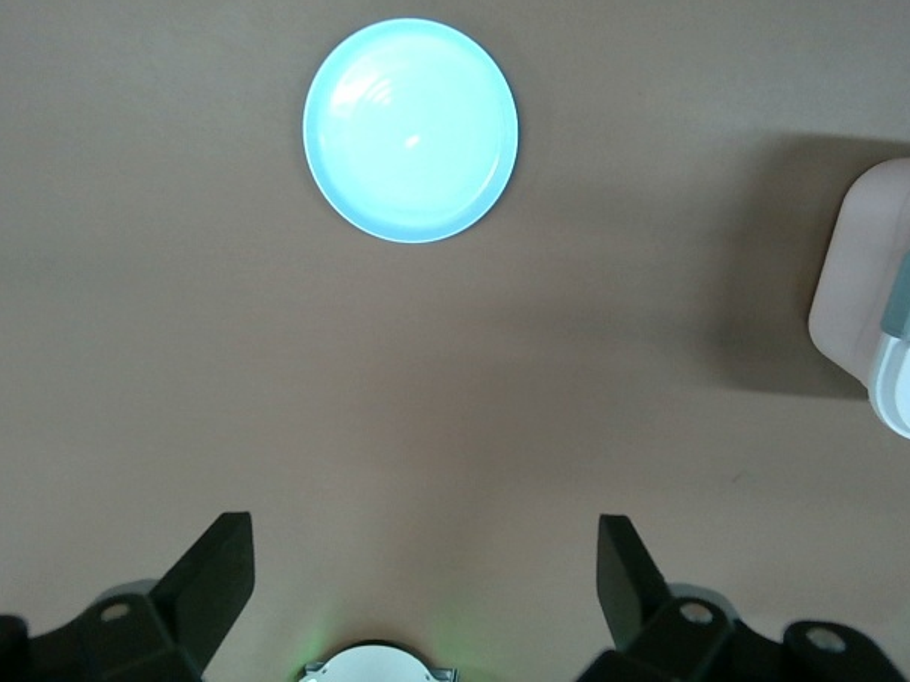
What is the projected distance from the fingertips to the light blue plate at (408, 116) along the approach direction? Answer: 36.8cm
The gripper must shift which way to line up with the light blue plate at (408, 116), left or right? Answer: left
